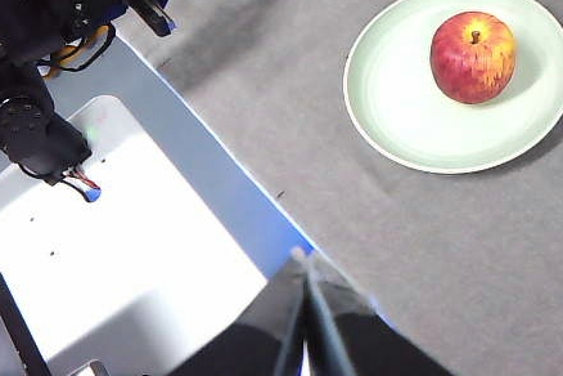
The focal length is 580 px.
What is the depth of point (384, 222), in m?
0.50
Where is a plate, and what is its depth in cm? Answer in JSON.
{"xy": [400, 115], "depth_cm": 54.0}
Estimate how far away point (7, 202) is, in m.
0.61
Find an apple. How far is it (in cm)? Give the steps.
Pixel: (473, 58)
Opposite edges: (473, 10), (473, 103)
Apparent size = 103 - 10 = 93 px
Real size ≈ 7.8 cm
Distance = focal length * real size / apparent size = 580 * 7.8 / 93 = 48.6 cm
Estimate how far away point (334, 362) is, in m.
0.09
